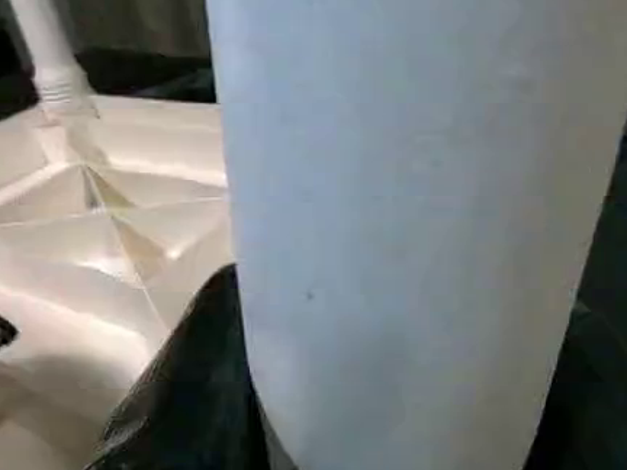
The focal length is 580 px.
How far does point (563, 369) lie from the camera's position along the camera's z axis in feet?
0.232

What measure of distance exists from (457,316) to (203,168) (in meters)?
0.477

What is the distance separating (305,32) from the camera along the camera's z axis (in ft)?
0.149

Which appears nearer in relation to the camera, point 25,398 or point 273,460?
point 273,460

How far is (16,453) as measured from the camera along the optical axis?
265 millimetres

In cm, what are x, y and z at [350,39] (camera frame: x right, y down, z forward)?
(0.3, -1.5, 4.4)

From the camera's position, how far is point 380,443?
0.206 feet

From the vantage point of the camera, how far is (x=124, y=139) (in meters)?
0.543

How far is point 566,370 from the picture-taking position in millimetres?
70

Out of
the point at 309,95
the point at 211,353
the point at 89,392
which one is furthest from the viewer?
the point at 89,392

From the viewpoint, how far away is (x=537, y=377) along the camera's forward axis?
0.065 metres

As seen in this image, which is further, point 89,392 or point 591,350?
point 89,392

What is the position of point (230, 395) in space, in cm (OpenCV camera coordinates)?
(-1.0, 1.8, 6.5)

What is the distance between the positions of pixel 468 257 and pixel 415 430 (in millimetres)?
22

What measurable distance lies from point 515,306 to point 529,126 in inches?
0.74

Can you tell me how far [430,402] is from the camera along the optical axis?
0.060 metres

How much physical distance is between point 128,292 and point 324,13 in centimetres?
31.0

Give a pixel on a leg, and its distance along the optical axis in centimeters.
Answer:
(439, 183), 4.8 centimeters
